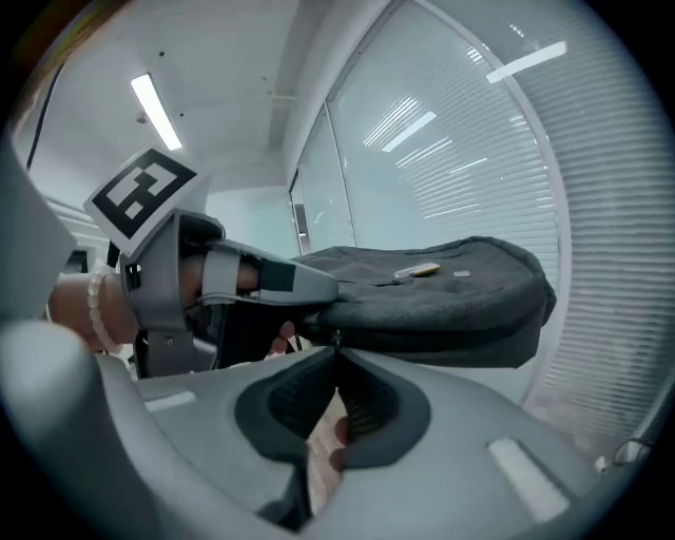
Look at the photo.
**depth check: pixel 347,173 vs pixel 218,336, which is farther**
pixel 347,173

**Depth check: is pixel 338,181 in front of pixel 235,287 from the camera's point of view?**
no

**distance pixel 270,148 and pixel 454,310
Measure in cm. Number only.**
408

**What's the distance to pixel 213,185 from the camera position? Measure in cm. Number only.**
237

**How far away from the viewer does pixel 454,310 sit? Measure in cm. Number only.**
8

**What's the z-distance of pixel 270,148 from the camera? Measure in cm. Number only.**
278

